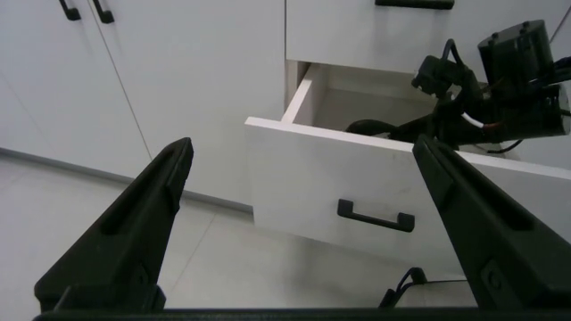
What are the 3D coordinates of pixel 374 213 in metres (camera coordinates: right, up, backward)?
(0.124, -0.064, -0.406)

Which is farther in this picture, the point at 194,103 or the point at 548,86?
the point at 194,103

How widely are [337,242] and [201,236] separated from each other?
489 millimetres

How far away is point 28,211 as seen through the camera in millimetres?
903

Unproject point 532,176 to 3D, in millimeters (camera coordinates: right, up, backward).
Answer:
(261, -10, -309)

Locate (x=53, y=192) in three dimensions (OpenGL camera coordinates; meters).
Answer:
(-0.750, -0.080, -0.952)

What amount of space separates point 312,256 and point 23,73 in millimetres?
848

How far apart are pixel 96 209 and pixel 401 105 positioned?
92.3 centimetres

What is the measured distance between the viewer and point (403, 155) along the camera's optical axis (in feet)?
1.096

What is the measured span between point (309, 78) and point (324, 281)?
0.498 metres

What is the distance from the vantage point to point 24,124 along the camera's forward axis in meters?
0.841

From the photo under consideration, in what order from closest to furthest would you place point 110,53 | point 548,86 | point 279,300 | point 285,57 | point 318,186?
1. point 548,86
2. point 318,186
3. point 285,57
4. point 110,53
5. point 279,300

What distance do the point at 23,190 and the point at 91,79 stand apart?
1.906 feet

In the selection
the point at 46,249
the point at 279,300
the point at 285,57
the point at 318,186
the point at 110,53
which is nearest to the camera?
the point at 318,186

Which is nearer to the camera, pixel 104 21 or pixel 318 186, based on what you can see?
pixel 318 186

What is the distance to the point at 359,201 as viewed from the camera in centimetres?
40.0

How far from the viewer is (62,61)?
2.130 feet

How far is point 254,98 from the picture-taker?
0.573 m

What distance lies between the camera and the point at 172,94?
0.623 metres

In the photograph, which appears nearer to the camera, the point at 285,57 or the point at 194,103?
the point at 285,57

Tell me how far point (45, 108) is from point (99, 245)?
921 millimetres

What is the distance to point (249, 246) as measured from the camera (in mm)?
805

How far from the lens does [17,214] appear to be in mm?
899
